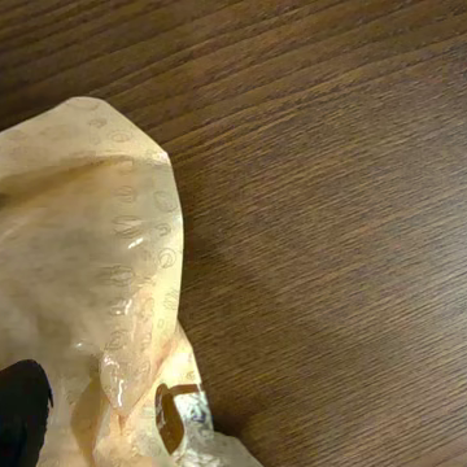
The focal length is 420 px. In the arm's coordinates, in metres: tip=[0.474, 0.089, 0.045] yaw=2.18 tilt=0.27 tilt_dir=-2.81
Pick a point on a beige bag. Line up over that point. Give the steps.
Beige bag: at (33, 232)
Spot straight below the gripper: (262, 300)
Gap right in the image ≈ -0.060 m
Gap up in the image ≈ 0.032 m
Image right, in the arm's axes = (cos(yaw), sin(yaw)) = (cos(2.18), sin(2.18)) = (-0.572, 0.820)
Image up, in the arm's axes = (-sin(yaw), cos(yaw)) = (-0.820, -0.572)
Move = gap right * image right + gap up * image up = -0.060 * (-0.572, 0.820) + 0.032 * (-0.820, -0.572) = (0.008, -0.068) m
Target = tip + move = (0.474, 0.089) + (0.008, -0.068) = (0.482, 0.021) m
Length of the move = sqrt(0.008^2 + (-0.068)^2) = 0.068 m
Lined up to begin with (within 0.02 m)? 0.068 >= 0.02, so no
